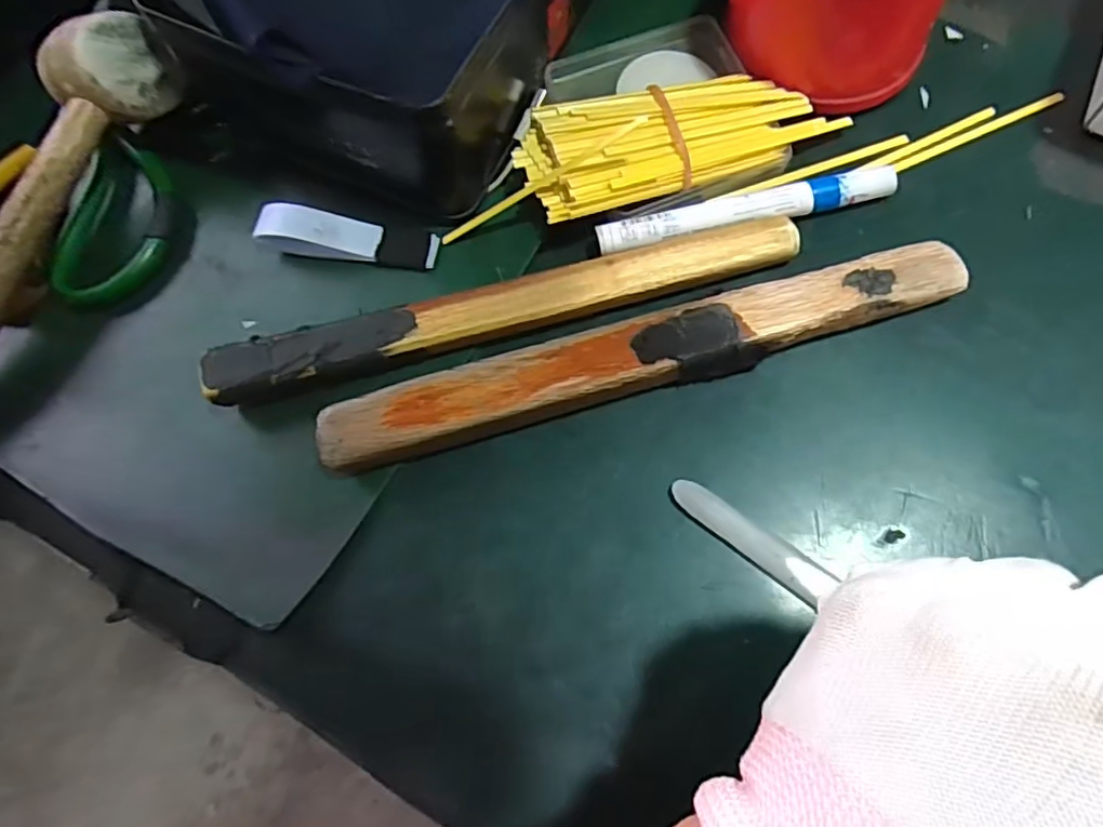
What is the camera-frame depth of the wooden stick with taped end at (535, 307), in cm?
29.3
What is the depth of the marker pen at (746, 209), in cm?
30.9
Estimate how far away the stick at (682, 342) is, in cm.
27.8
